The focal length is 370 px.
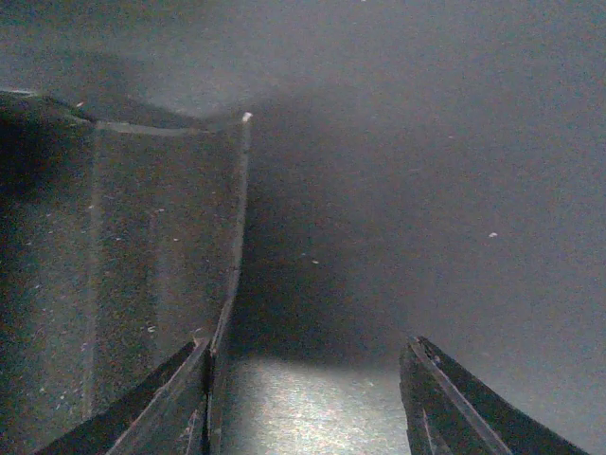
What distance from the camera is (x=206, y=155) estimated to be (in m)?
0.125

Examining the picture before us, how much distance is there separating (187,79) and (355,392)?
122 millimetres

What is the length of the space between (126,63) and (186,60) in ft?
0.069

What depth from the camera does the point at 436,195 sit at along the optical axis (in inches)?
4.86

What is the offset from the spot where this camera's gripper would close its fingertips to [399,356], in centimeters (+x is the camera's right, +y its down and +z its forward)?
(3.1, 1.0, 2.9)

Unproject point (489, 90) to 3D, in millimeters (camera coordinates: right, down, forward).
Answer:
(63, -46, 122)

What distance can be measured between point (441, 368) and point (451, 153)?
75 mm

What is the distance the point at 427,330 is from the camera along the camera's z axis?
0.407 feet

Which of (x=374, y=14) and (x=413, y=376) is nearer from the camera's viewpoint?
(x=413, y=376)

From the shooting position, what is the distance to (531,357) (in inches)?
4.82

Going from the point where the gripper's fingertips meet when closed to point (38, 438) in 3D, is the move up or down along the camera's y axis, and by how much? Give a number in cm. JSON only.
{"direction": "down", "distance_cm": 3.8}

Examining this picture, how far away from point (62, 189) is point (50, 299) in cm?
3.8

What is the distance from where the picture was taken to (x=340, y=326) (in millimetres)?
125

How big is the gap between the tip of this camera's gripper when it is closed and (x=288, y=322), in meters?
0.031

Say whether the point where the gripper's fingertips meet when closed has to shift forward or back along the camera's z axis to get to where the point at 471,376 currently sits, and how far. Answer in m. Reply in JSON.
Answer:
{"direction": "back", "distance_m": 0.024}

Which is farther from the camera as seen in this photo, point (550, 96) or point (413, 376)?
point (550, 96)

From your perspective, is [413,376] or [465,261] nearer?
[413,376]

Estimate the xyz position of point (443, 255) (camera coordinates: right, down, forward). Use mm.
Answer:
(48, 9, 123)

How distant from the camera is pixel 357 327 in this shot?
0.410 feet

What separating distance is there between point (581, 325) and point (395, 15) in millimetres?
121

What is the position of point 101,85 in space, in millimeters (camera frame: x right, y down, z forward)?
(-69, -50, 128)

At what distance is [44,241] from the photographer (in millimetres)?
124

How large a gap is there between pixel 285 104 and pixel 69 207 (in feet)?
0.265

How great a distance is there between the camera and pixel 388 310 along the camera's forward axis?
0.124 m

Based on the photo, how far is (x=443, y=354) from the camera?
81 mm
